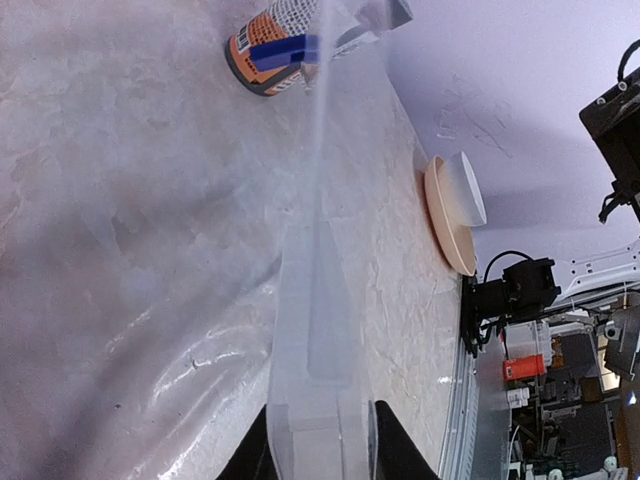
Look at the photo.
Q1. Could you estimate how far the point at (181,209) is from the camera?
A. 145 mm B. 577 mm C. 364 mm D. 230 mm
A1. A

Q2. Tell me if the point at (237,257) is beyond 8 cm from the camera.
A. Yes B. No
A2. A

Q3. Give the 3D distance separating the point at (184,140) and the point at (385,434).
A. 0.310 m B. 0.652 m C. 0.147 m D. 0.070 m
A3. C

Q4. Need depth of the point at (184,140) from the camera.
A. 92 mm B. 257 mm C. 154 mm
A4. C

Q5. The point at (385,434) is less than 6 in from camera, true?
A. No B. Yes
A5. B

